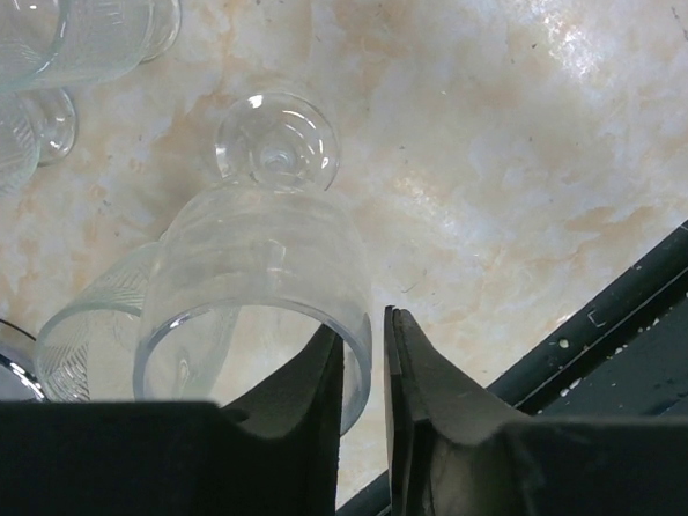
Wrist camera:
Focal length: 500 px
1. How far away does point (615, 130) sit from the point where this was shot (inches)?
10.6
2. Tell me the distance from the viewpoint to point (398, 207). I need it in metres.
0.293
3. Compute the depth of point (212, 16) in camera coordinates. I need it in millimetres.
258
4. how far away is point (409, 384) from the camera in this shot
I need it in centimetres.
9.0
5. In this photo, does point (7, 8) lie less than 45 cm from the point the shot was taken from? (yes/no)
Yes.
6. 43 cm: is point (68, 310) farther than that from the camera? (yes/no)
No.
